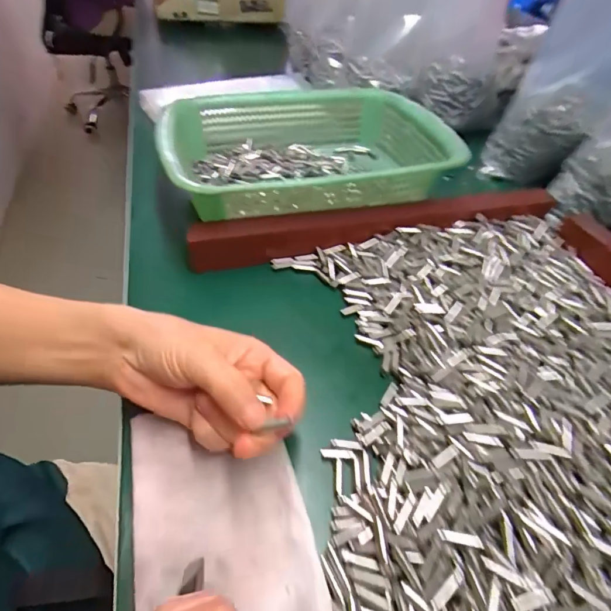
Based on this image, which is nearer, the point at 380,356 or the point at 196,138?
the point at 380,356

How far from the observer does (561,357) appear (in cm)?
30.0

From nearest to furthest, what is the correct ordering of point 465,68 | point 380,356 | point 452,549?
point 452,549, point 380,356, point 465,68

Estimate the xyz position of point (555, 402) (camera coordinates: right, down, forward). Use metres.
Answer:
(0.165, 0.064, 0.254)

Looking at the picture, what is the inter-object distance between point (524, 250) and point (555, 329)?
0.098m

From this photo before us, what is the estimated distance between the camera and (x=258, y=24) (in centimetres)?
97.4

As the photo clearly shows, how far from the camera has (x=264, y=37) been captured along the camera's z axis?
1.007 m

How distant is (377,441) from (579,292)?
24.7cm

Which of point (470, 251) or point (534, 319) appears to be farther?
point (470, 251)

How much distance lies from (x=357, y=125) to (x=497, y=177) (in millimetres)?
207

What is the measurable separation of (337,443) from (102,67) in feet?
8.373

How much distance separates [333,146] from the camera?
532 mm

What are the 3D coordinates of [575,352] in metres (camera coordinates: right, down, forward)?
(0.208, 0.036, 0.296)

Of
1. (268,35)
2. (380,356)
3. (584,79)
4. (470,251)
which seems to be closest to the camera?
(380,356)

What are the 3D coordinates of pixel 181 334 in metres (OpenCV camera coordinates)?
(-0.071, 0.017, 0.220)

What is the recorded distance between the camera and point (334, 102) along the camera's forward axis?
0.498 metres

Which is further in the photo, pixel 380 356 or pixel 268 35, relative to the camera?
pixel 268 35

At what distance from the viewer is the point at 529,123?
0.484 metres

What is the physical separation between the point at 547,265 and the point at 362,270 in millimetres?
185

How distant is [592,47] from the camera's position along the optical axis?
431mm

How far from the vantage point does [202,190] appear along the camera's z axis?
0.318 metres

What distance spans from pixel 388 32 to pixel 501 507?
615 mm

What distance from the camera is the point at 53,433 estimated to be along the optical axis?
16.02 inches
